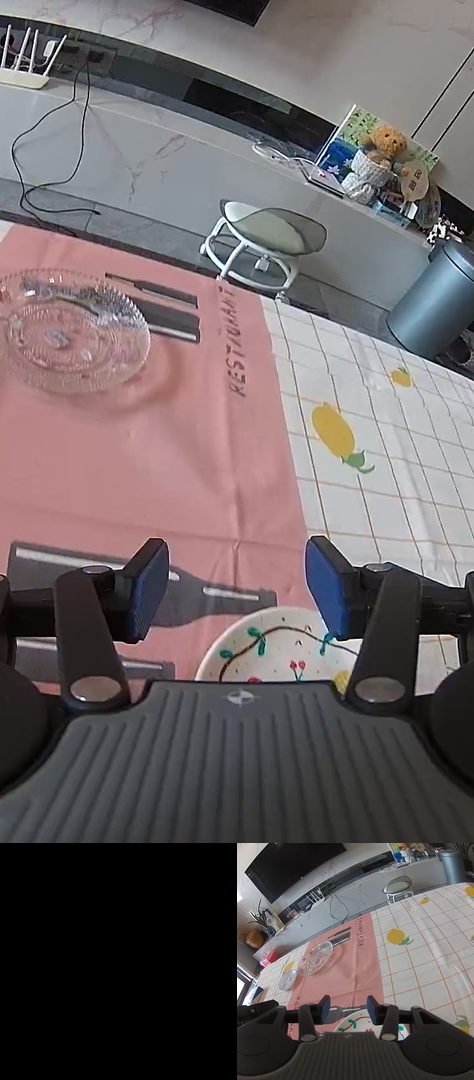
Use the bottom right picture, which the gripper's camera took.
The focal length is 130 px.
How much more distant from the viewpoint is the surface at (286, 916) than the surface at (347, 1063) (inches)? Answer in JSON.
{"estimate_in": 69.2}

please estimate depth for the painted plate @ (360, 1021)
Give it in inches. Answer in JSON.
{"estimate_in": 9.0}

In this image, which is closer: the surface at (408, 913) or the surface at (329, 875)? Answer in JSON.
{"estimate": "surface at (408, 913)"}

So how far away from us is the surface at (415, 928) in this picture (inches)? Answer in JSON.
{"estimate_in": 12.9}

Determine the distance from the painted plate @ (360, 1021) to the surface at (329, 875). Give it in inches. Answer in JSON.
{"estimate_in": 65.7}

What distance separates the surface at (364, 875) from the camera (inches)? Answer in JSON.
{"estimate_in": 54.4}

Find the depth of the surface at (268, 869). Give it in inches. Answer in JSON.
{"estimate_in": 45.2}

